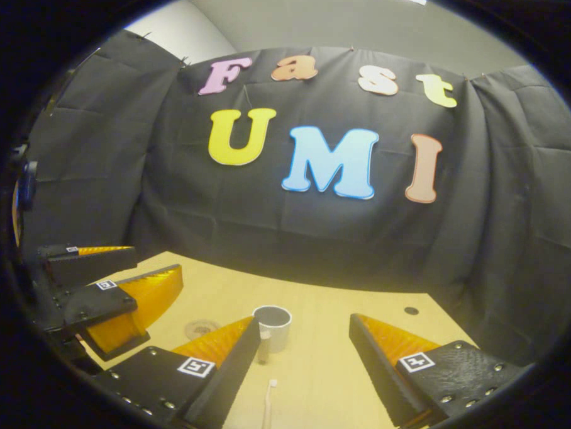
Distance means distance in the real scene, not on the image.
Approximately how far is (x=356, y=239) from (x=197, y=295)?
0.618 m

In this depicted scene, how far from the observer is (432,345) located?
0.063m

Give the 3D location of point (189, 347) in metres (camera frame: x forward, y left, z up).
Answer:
(0.081, 0.058, -0.084)

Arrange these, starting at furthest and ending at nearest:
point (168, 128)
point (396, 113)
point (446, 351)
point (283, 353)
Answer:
point (168, 128)
point (396, 113)
point (283, 353)
point (446, 351)

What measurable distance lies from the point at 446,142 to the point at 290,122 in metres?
0.726

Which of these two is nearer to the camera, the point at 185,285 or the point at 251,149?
the point at 185,285

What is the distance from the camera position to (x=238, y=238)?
0.881 m

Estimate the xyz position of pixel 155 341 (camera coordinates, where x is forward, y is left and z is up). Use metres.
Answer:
(0.273, 0.285, -0.293)

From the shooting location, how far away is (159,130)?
0.892 m

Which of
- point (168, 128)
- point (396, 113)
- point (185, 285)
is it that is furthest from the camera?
point (168, 128)

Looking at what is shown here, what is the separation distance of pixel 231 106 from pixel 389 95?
31.25 inches

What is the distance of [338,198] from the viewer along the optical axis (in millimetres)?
771

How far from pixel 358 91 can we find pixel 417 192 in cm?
60.8

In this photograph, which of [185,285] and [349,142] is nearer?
[185,285]

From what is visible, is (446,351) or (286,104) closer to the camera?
(446,351)

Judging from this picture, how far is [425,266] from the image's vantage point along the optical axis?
2.227 feet

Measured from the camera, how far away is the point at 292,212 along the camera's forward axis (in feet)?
2.696

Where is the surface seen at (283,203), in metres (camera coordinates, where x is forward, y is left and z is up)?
(0.831, 0.009, 0.050)

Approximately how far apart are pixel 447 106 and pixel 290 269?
1201 millimetres

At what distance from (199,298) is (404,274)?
2.544ft

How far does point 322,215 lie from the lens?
0.790m

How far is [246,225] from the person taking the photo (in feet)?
2.860

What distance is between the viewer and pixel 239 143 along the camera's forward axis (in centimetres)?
88.3
